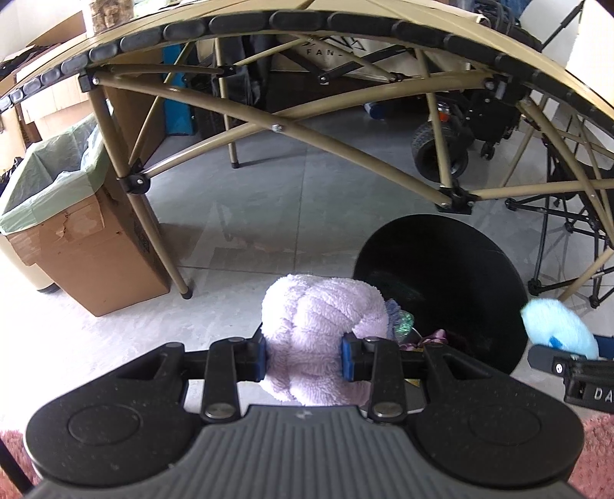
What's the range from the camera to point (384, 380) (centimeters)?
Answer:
Seen from the camera, point (384, 380) lies at a depth of 7.3 cm.
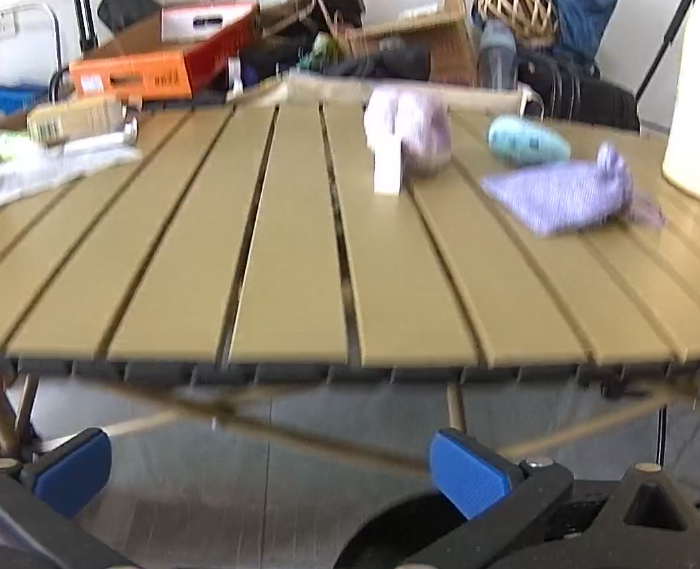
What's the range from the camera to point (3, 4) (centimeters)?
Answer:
Seen from the camera, point (3, 4) lies at a depth of 93.7 cm.
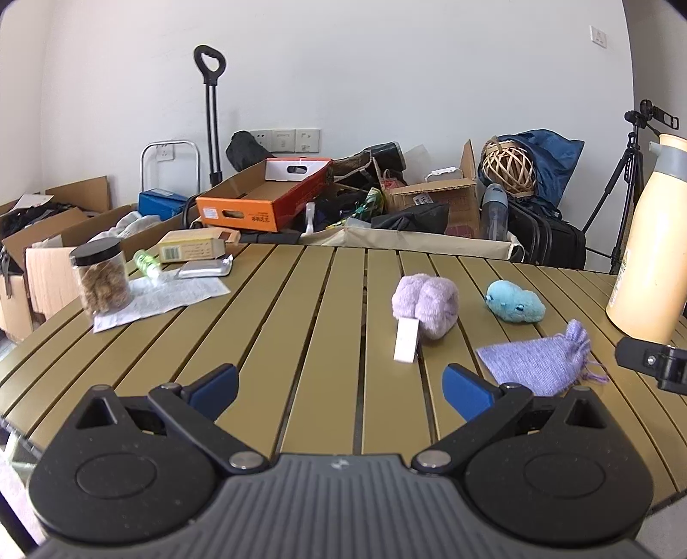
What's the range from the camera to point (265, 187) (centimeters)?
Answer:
Seen from the camera, point (265, 187) lies at a depth of 90.9 cm.
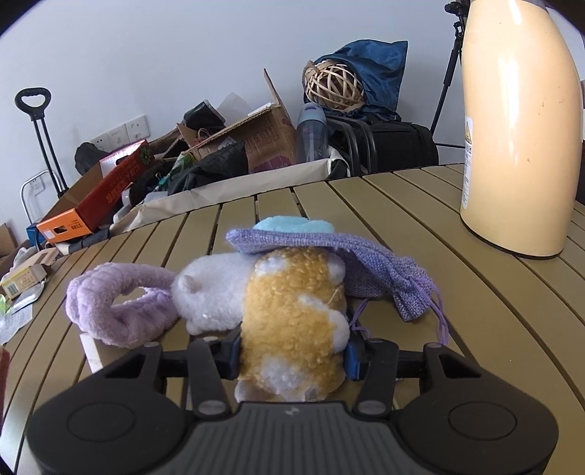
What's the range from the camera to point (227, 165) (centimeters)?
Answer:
Seen from the camera, point (227, 165) lies at a depth of 46.3 cm.
